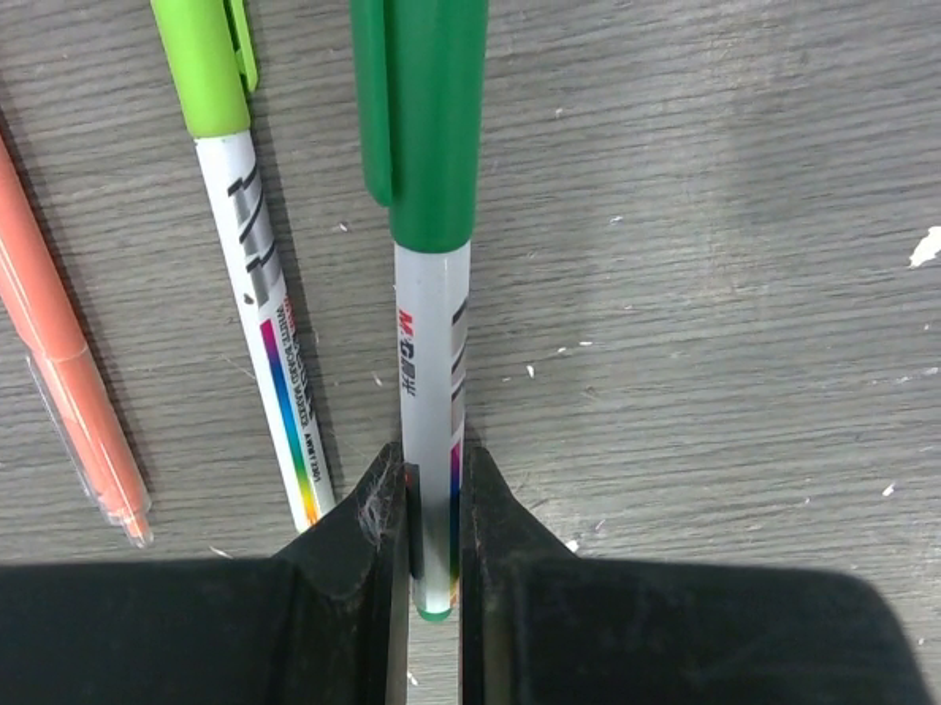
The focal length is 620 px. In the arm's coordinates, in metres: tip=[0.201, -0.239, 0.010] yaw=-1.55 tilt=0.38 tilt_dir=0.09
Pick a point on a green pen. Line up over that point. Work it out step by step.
Green pen: at (419, 51)
Where the gripper would land: (425, 453)
Error right in the picture ≈ 0.001 m
Error up in the picture ≈ 0.086 m
Picture right, in the arm's axes = (cos(yaw), sin(yaw)) = (cos(-1.55), sin(-1.55)) = (0.021, -1.000)
Picture up, in the arm's axes = (-sin(yaw), cos(yaw)) = (1.000, 0.021)
Move = error right * picture right + error up * picture up = 0.001 * (0.021, -1.000) + 0.086 * (1.000, 0.021) = (0.086, 0.001) m
New position = tip + move = (0.201, -0.239) + (0.086, 0.001) = (0.287, -0.238) m
Distance to move = sqrt(0.086^2 + 0.001^2) = 0.086 m
Lined up before the move (within 0.02 m)? 0.086 >= 0.02, so no
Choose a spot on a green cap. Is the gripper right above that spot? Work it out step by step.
Green cap: at (206, 38)
Where the gripper would land: (425, 453)
Error right in the picture ≈ -0.036 m
Error up in the picture ≈ 0.088 m
Picture right, in the arm's axes = (cos(yaw), sin(yaw)) = (cos(-1.55), sin(-1.55)) = (0.021, -1.000)
Picture up, in the arm's axes = (-sin(yaw), cos(yaw)) = (1.000, 0.021)
Move = error right * picture right + error up * picture up = -0.036 * (0.021, -1.000) + 0.088 * (1.000, 0.021) = (0.087, 0.038) m
New position = tip + move = (0.201, -0.239) + (0.087, 0.038) = (0.288, -0.201) m
Distance to move = sqrt(0.087^2 + 0.038^2) = 0.095 m
Lined up (within 0.02 m)? 0.095 >= 0.02, so no
